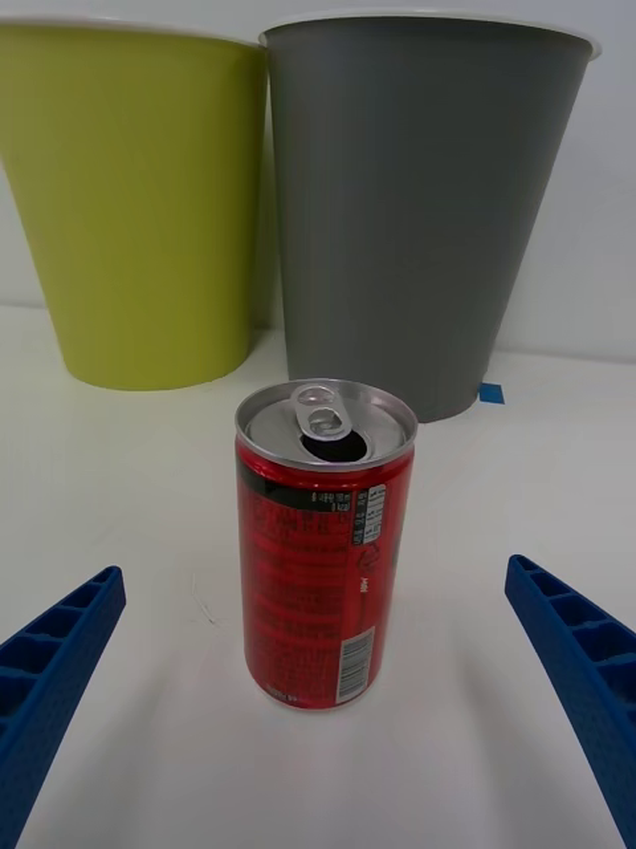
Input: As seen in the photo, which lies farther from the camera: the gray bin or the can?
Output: gray bin
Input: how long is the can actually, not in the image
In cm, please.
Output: 11.0
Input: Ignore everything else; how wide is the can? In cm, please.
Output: 4.7
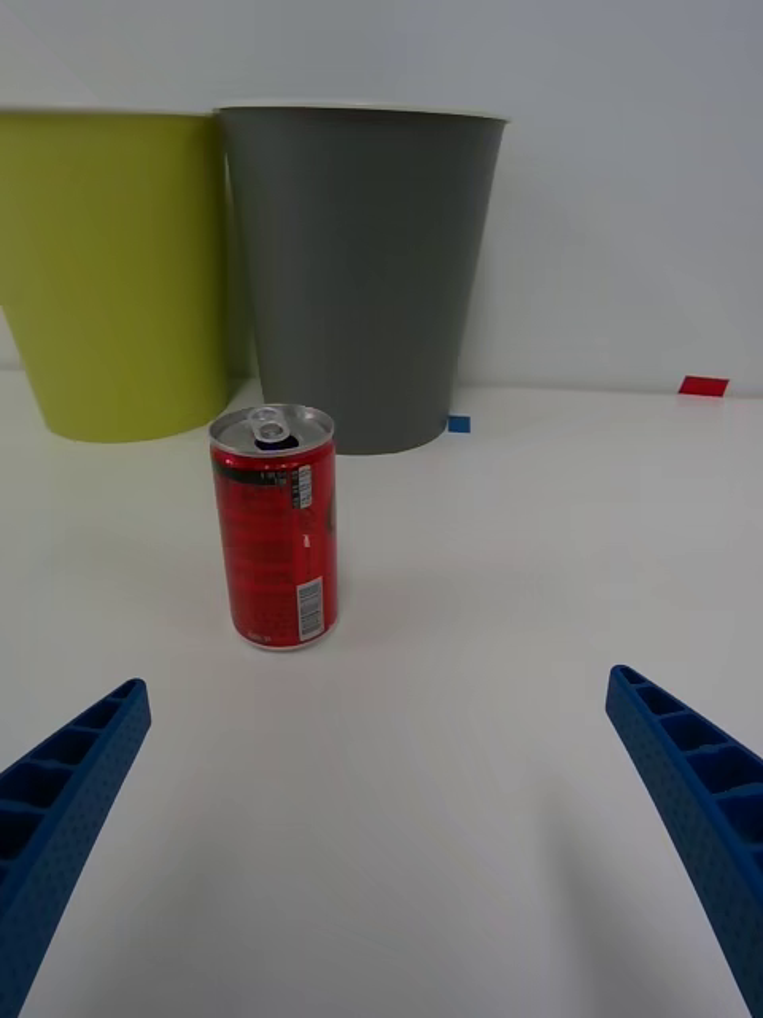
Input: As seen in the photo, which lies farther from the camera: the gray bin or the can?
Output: gray bin
